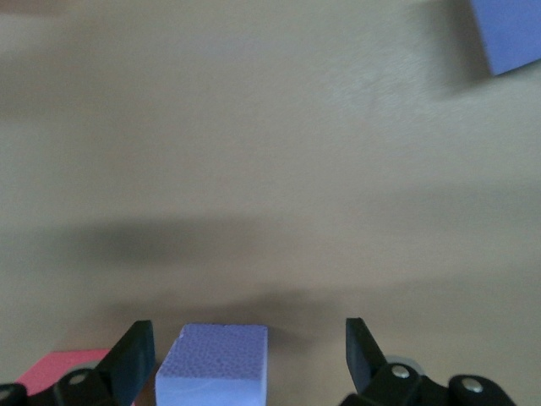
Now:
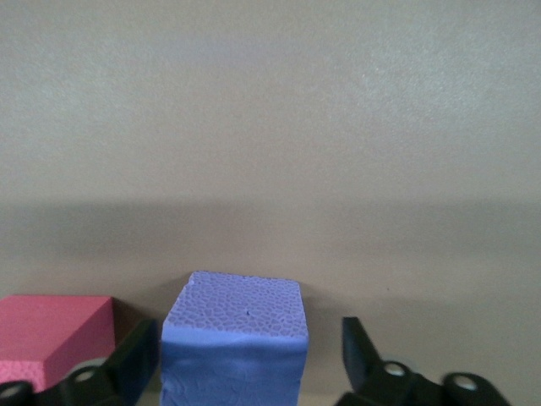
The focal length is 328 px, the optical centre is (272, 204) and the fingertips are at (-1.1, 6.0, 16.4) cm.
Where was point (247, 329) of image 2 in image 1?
[216, 375]
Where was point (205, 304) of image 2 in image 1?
[189, 355]
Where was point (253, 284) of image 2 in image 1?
[229, 332]
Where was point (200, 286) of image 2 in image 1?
[187, 338]
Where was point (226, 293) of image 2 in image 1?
[206, 343]
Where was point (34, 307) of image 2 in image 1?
[67, 362]
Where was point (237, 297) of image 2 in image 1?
[214, 346]
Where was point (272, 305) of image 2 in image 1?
[239, 351]
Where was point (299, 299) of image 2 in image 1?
[263, 344]
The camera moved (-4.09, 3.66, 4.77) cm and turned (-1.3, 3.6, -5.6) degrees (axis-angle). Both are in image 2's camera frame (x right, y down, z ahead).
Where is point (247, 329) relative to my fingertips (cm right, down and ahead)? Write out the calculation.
Match in image 1: (216, 375)
Lens distortion: small
Without the rotation = (216, 375) rotated by (1.3, -3.6, 5.6) degrees = (179, 361)
Parallax in x = 179 - 247 = -68 px
Pixels from centre = 179 - 272 = -93 px
Depth = (focal length · move right - pixels from centre · move ahead) / parallax = (328 · (-4.09) - (-93) · 4.77) / (-68) = (-1341.52 - (-443.61)) / (-68) = -897.91 / (-68) = 13.2 cm
Right of the camera = (x - centre x) · depth / focal length = (247 - 272) · 13.2 / 328 = -1.0 cm
Down from the camera = (y - centre y) · depth / focal length = (329 - 204) · 13.2 / 328 = 5.0 cm
Offset = (right, down, depth) - fingertips = (-1.0, 5.0, 13.2) - (-1.1, 6.0, 16.4) = (0.1, -1.0, -3.2) cm
Would closing now pinch that exact spot? maybe
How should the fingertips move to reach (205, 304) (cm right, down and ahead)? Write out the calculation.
Match in image 1: (189, 355)
Lens distortion: small
Without the rotation = (189, 355) rotated by (1.3, -3.6, 5.6) degrees = (153, 339)
Parallax in x = 153 - 205 = -52 px
Pixels from centre = 153 - 272 = -119 px
Depth = (focal length · move right - pixels from centre · move ahead) / parallax = (328 · (-4.09) - (-119) · 4.77) / (-52) = (-1341.52 - (-567.63)) / (-52) = -773.89 / (-52) = 14.9 cm
Right of the camera = (x - centre x) · depth / focal length = (205 - 272) · 14.9 / 328 = -3.0 cm
Down from the camera = (y - centre y) · depth / focal length = (304 - 204) · 14.9 / 328 = 4.5 cm
Offset = (right, down, depth) - fingertips = (-3.0, 4.5, 14.9) - (-1.1, 6.0, 16.4) = (-1.9, -1.5, -1.5) cm
Would closing now pinch that exact spot? maybe
